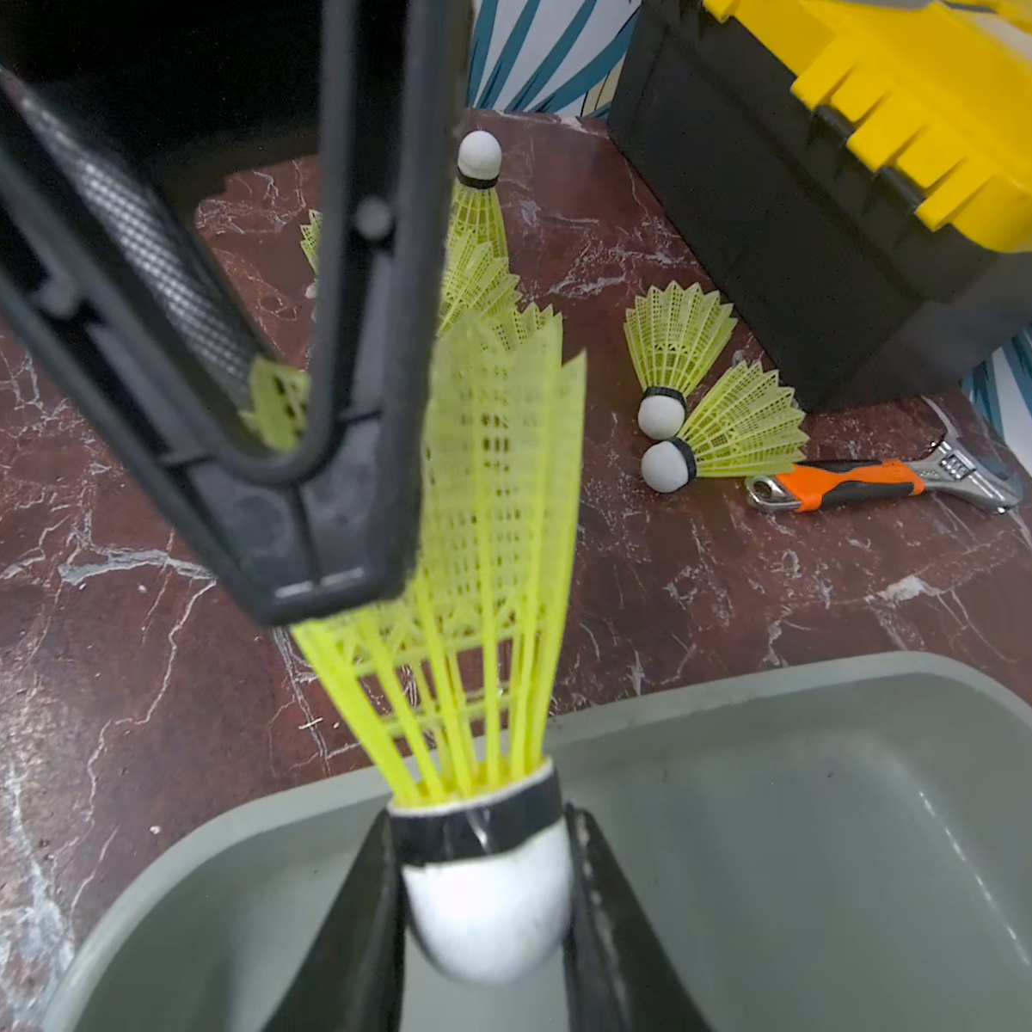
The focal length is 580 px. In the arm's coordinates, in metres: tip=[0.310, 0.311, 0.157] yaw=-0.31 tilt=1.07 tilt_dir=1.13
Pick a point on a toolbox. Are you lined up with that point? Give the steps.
Toolbox: pixel (920, 178)
Spot straight below the gripper: (484, 840)
Gap right in the picture ≈ 0.211 m
Gap up in the picture ≈ 0.266 m
Picture right, in the arm's axes = (cos(yaw), sin(yaw)) = (cos(-0.31), sin(-0.31)) = (0.952, -0.305)
Picture up, in the arm's axes = (-sin(yaw), cos(yaw)) = (0.305, 0.952)
Move = gap right × picture right + gap up × picture up = 0.211 × (0.952, -0.305) + 0.266 × (0.305, 0.952) = (0.282, 0.189) m
Goal = tip + move = (0.310, 0.311) + (0.282, 0.189) = (0.592, 0.500) m
Length of the move = √(0.282² + 0.189²) = 0.339 m
Lined up (within 0.02 m)? 0.339 ≥ 0.02, so no
